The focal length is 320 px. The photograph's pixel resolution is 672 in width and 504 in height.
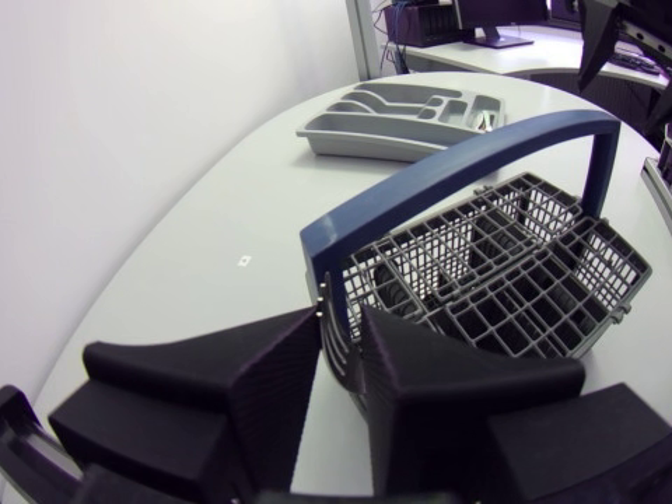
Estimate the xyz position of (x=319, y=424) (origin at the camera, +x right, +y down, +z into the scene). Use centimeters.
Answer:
(-1.6, 15.5, 25.5)

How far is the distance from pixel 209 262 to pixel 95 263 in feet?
0.809

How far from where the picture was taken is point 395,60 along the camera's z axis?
128.9 centimetres

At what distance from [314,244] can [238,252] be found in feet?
1.166

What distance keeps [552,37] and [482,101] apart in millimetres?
1438

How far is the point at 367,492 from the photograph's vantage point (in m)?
0.204

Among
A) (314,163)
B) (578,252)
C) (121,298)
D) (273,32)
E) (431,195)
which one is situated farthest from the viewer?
(273,32)

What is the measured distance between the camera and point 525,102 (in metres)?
0.602

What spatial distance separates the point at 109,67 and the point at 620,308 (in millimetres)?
733

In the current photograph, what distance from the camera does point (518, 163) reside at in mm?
445

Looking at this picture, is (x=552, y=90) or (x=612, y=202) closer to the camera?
(x=612, y=202)

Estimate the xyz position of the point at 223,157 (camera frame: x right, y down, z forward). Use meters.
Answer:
(-0.266, -0.216, 0.685)

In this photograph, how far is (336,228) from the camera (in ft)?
0.357

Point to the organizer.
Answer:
(398, 115)

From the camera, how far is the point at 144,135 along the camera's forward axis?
506 mm

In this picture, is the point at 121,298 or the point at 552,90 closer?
the point at 121,298

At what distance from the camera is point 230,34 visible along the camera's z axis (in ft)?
2.063

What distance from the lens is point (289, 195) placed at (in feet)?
1.671
